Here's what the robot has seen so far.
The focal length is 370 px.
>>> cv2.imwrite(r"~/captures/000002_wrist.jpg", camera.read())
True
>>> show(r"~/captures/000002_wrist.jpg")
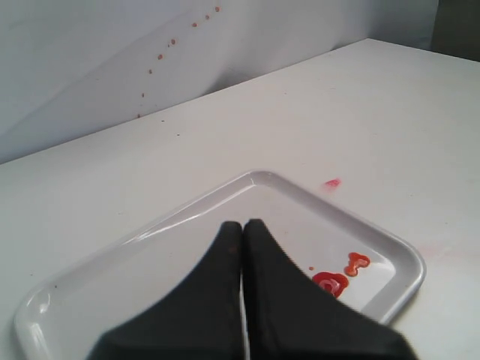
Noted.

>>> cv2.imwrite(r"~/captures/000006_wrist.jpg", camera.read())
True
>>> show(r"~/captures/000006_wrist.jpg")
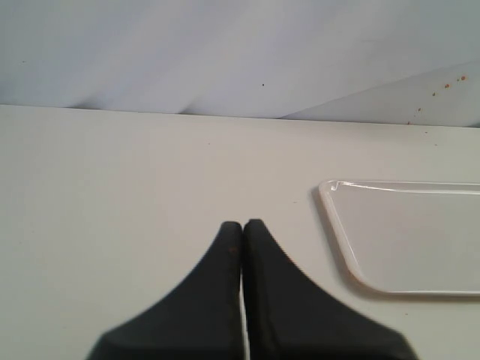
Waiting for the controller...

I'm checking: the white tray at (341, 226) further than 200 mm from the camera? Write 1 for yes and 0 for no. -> 1
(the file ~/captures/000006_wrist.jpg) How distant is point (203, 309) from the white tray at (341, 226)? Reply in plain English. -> Between the white tray at (341, 226) and point (203, 309), the distance is 384 mm.
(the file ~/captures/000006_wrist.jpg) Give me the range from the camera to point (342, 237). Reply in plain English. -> The picture puts point (342, 237) at a depth of 410 mm.
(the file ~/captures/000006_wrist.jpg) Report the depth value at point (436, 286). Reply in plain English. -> The camera sees point (436, 286) at a depth of 359 mm.
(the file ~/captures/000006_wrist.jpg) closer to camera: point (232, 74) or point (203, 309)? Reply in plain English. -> Checking point (232, 74) against point (203, 309), the one with less depth is point (203, 309).
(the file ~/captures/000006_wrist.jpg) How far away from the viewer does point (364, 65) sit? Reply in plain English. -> Point (364, 65) has a depth from the camera of 660 mm.
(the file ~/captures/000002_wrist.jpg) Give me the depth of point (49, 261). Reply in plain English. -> Looking through the camera, point (49, 261) is about 318 mm away.
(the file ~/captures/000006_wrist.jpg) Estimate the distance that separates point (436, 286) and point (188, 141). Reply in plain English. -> A string stretched from point (436, 286) to point (188, 141) would measure 398 mm.
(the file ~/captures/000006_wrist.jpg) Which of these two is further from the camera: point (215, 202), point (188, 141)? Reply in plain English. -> Comparing how far point (215, 202) and point (188, 141) are from the camera, the farther is point (188, 141).
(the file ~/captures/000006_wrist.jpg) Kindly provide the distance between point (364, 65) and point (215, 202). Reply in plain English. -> The distance separating point (364, 65) and point (215, 202) is roughly 392 mm.
